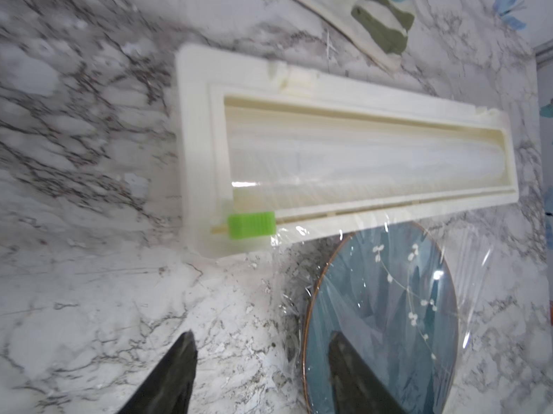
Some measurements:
**Question:** How far is the plate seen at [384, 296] beyond where the jaws currently end, along the gripper axis? A rough figure will do. Reply in plain English.
**Answer:** Something like 12 centimetres.

**Question:** How should I move, left or right, to get my gripper in line with the plate? Reply in plain English.
**Answer:** Should be right.

